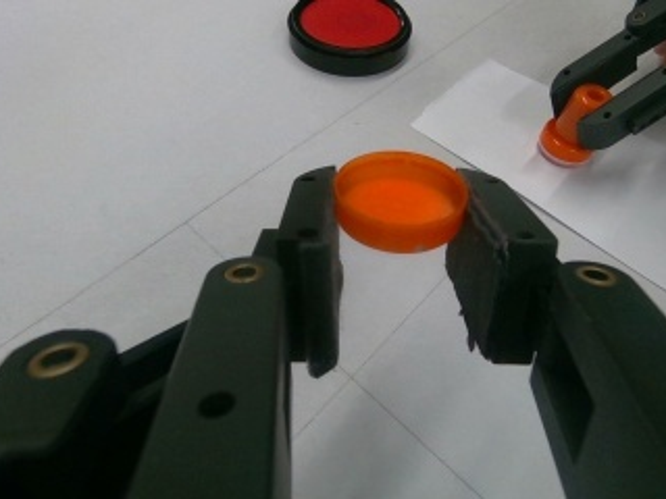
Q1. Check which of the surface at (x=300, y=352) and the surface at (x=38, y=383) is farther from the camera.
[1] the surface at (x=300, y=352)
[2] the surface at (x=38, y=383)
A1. [1]

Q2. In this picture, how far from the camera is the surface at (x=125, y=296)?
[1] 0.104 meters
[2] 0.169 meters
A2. [2]

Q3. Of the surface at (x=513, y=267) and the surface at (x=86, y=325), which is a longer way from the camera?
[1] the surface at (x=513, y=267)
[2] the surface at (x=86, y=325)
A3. [2]

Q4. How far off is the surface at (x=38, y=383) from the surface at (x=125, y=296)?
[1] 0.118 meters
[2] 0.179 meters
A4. [1]

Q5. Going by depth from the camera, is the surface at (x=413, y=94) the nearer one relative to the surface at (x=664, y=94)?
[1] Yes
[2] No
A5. [2]

